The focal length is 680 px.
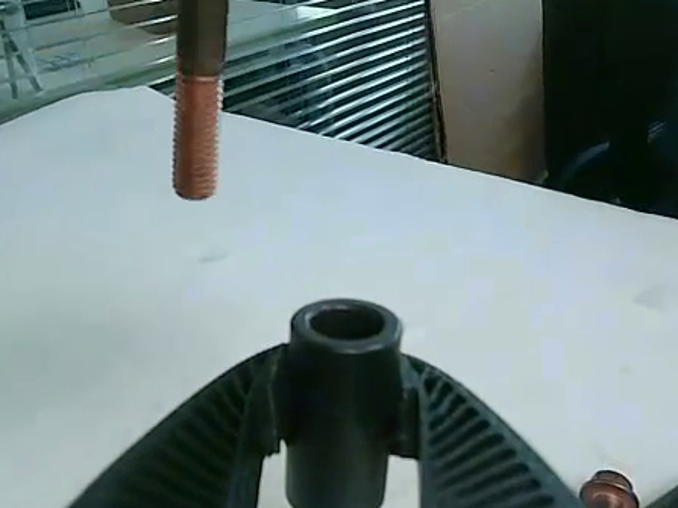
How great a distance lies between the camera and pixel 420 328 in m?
0.355

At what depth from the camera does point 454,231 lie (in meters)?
0.441

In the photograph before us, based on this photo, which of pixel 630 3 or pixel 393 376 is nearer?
pixel 393 376

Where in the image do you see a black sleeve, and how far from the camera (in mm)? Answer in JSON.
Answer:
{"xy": [340, 410], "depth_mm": 119}

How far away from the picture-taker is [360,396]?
0.118m

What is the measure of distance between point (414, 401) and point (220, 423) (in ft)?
0.111

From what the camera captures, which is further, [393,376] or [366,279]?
[366,279]

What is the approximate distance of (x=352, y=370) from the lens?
0.380 ft

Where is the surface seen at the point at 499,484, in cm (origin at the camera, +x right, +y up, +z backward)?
(2.2, -3.2, -9.3)

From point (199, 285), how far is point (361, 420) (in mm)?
298

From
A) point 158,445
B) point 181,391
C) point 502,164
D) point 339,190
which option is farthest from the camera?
point 502,164

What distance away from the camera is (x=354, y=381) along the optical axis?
11.6 cm

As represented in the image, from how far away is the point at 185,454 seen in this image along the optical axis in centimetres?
10.1

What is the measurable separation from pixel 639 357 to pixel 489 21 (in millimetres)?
1610

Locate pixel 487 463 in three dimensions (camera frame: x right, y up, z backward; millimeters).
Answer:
(21, -30, -98)

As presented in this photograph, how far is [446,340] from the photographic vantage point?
346 millimetres

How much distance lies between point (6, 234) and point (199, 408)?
42.1 cm

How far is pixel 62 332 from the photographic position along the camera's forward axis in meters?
0.376
